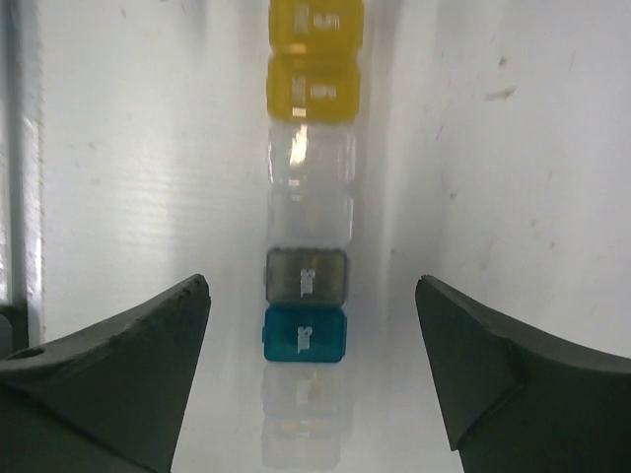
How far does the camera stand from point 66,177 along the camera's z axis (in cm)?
19.3

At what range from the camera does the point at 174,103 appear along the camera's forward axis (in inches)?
7.52

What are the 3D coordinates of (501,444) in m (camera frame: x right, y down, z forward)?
(0.040, 0.045, 0.083)

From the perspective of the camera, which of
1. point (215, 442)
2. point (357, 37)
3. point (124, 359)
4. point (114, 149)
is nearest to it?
point (124, 359)

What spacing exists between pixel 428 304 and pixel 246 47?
14.9cm

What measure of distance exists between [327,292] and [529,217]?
0.12 m

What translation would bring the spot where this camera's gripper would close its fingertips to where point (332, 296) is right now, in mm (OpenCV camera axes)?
(9, 10, 34)

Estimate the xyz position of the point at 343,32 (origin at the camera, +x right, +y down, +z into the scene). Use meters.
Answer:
(0.012, -0.091, 0.168)

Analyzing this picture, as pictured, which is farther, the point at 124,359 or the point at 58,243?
the point at 58,243

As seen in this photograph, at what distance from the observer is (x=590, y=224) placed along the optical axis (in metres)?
0.21

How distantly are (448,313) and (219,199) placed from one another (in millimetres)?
129

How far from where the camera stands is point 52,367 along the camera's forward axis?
0.06 m

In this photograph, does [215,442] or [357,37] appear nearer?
[357,37]

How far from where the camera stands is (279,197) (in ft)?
0.65

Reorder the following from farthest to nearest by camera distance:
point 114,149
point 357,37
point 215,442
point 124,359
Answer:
point 215,442
point 114,149
point 357,37
point 124,359

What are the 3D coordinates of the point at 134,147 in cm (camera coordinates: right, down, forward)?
(-9.2, -4.7, 19.3)

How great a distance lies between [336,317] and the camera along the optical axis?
0.605 ft

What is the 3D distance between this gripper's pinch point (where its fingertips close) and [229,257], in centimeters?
6.9

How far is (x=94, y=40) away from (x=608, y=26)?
0.26 metres

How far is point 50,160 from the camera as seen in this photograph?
0.628 ft

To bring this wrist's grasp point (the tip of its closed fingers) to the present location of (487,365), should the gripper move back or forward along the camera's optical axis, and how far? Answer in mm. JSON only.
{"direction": "back", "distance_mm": 60}

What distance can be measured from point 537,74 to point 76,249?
10.08 inches

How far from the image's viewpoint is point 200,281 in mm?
142

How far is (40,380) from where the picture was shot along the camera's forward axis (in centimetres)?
6.0

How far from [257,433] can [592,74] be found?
0.864 feet

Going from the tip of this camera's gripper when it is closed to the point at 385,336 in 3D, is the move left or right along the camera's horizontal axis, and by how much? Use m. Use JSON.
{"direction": "right", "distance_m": 0.039}
